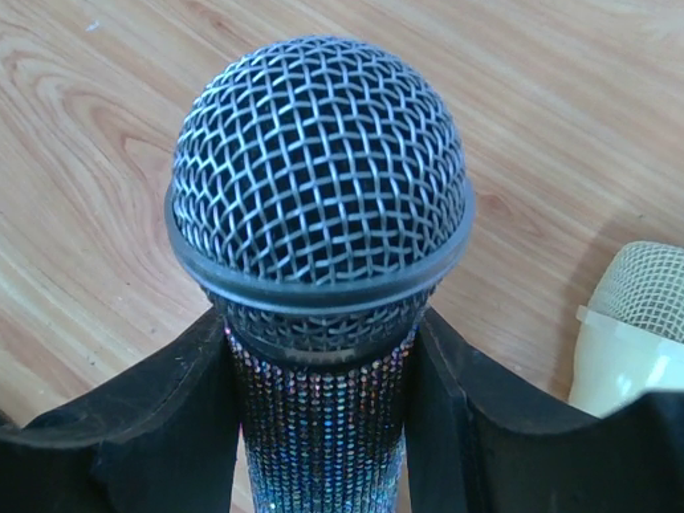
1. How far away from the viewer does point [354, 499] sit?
roughly 0.121 metres
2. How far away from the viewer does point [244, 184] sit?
roughly 0.082 metres
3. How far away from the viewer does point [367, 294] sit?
roughly 0.085 metres
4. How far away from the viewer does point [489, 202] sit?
roughly 0.234 metres
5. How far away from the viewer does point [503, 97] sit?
roughly 0.233 metres
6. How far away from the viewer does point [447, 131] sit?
roughly 0.093 metres
